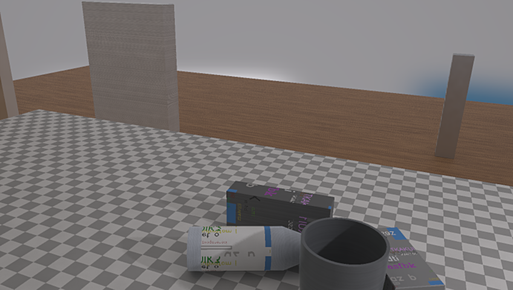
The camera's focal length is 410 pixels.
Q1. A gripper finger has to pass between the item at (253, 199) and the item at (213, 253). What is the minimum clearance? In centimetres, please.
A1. 2.2

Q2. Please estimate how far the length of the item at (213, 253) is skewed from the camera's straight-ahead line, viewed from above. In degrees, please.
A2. 87

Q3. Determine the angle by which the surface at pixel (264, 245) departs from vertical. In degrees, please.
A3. 41

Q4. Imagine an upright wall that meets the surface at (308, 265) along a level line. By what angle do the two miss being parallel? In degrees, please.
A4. 1

